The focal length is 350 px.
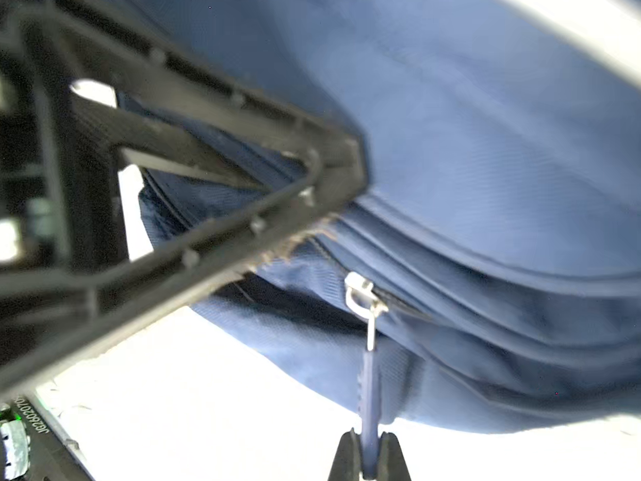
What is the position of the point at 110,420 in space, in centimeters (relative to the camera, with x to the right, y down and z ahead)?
(-14.0, 11.6, 25.7)

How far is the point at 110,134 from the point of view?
0.339 feet

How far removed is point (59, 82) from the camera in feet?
0.23

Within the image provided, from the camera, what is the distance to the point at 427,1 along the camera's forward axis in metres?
0.07

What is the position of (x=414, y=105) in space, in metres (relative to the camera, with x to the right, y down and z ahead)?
(0.023, -0.030, 0.081)

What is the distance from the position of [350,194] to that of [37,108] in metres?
0.06

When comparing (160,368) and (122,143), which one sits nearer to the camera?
(122,143)

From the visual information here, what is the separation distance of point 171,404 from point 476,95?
243mm

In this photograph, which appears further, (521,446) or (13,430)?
(13,430)

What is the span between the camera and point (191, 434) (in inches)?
8.93

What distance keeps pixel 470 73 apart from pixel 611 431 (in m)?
0.16

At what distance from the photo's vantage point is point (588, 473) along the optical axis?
132 millimetres

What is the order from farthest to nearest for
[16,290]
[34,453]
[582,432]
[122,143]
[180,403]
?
[34,453] → [180,403] → [582,432] → [122,143] → [16,290]

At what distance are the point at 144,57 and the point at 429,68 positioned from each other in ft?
0.19

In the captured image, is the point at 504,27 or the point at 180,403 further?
the point at 180,403

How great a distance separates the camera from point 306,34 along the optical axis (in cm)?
9.2

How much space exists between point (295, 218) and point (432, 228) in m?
0.03

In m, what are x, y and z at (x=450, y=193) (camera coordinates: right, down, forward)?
(0.031, -0.011, 0.080)

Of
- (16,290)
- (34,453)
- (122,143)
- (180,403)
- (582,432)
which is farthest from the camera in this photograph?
(34,453)

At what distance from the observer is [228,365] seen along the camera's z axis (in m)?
0.22

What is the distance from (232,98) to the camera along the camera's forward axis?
81 millimetres

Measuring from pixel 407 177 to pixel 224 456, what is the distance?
0.666 feet

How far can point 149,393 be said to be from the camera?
245mm
